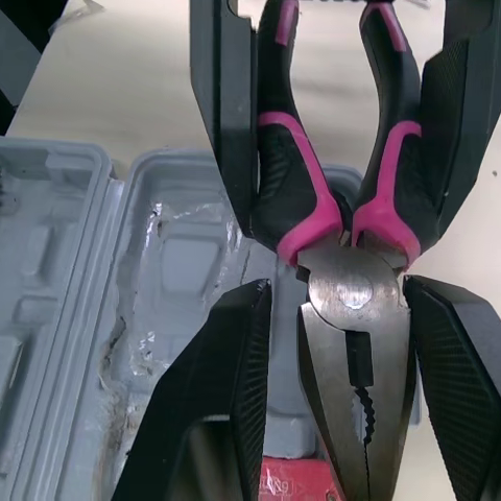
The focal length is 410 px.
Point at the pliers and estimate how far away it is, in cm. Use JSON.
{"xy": [355, 315], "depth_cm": 9.3}
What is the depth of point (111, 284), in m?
0.187
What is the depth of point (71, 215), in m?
0.200
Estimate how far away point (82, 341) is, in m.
0.176
